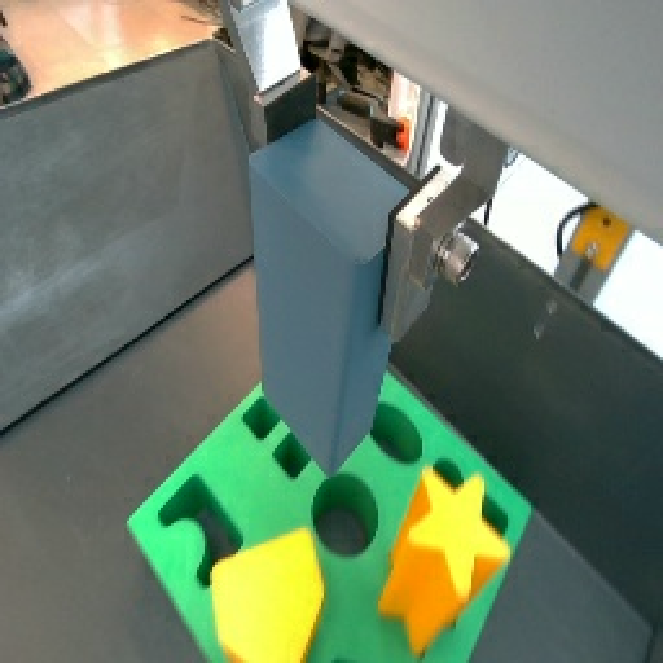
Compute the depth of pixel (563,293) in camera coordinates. 32.7 cm
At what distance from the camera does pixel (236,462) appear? 33.4 cm
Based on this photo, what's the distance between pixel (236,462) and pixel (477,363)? 23.5 cm
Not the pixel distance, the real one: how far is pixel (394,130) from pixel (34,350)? 40.8 cm
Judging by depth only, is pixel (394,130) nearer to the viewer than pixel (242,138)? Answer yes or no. yes
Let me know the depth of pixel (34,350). 40.1 cm
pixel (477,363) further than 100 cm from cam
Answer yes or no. no
